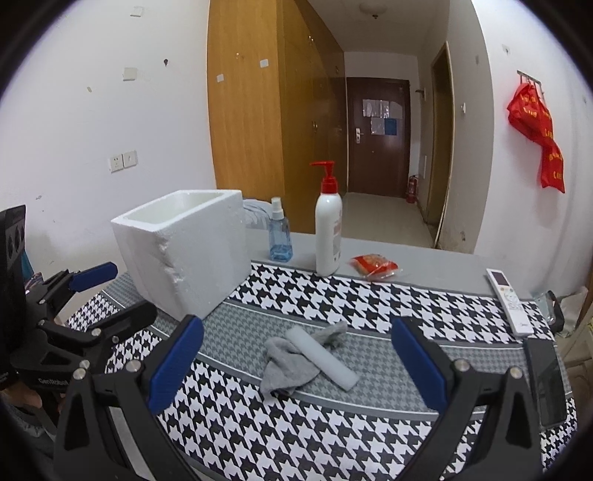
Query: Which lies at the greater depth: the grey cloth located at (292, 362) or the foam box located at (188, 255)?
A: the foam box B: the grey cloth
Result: A
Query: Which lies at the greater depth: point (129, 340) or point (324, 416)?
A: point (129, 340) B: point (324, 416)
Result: A
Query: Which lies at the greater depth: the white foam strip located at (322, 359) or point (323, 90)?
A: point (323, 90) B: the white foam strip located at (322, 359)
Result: A
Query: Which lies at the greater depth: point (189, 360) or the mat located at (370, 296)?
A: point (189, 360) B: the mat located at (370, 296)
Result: B
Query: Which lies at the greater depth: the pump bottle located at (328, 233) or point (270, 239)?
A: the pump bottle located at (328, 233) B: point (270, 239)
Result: B
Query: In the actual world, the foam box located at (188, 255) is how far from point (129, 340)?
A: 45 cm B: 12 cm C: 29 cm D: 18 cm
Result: D
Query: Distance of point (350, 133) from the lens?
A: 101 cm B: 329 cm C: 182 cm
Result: B
